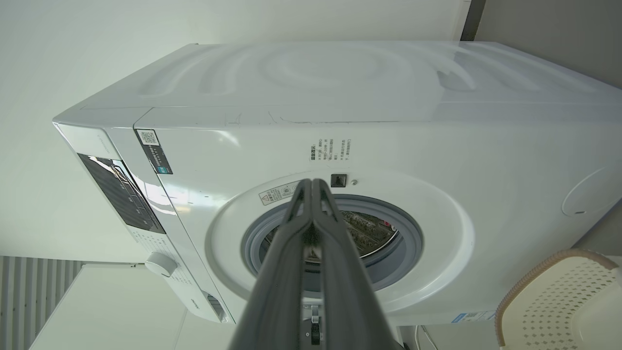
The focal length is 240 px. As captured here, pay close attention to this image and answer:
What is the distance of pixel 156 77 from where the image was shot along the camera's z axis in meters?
0.403

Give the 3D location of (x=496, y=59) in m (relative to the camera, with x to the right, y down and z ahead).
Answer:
(0.409, -0.246, 0.509)

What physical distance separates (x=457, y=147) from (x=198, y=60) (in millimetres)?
512

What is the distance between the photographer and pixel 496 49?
23.41 inches

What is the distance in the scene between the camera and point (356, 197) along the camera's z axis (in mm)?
366

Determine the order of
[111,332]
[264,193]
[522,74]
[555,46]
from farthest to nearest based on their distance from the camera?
[111,332], [555,46], [522,74], [264,193]

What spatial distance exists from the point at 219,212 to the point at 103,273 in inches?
59.67

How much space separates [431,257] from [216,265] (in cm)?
42.9

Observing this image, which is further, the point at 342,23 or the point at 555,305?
the point at 342,23

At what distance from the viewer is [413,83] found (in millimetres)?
375

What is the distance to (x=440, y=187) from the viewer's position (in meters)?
0.325

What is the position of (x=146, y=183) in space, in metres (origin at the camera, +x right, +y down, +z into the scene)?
(-0.228, 0.017, 0.331)

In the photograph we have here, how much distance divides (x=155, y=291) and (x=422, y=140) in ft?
4.880

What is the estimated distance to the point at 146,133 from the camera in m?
0.278

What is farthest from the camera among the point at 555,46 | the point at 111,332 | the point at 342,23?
the point at 111,332

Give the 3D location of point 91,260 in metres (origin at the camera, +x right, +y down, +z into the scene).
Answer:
(-1.272, 0.522, 1.344)

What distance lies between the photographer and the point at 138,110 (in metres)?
0.302

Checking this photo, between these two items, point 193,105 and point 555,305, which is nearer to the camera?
point 193,105

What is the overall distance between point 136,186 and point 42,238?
1625mm

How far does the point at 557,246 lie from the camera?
0.417 m

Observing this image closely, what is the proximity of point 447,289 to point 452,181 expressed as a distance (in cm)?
32.8

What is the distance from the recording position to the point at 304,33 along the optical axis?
2.441ft

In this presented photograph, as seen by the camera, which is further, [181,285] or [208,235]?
[181,285]
